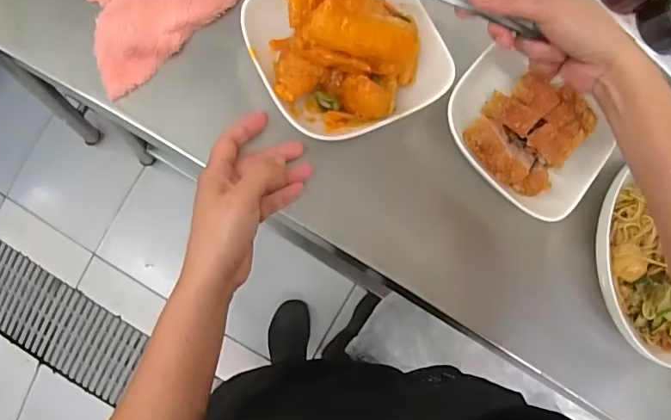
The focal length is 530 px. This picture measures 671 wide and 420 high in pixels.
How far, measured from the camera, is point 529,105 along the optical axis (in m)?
0.424

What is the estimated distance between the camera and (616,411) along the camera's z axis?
491 mm

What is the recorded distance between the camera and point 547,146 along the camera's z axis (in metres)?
0.429

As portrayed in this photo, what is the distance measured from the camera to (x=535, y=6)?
1.009 ft

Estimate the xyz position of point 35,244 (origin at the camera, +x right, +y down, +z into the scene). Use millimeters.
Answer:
(-743, 54, 1161)

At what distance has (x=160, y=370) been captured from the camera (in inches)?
12.84

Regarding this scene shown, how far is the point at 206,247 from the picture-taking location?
0.346 meters

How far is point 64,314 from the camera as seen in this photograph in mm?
1162

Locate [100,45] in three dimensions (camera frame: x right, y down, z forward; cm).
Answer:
(-19.5, -14.4, 39.9)

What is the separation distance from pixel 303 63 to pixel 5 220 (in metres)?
1.106

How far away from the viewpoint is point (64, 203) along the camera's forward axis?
3.846 ft

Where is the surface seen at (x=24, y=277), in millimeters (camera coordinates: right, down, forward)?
(-779, 134, 1152)

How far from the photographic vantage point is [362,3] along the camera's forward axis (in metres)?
0.349
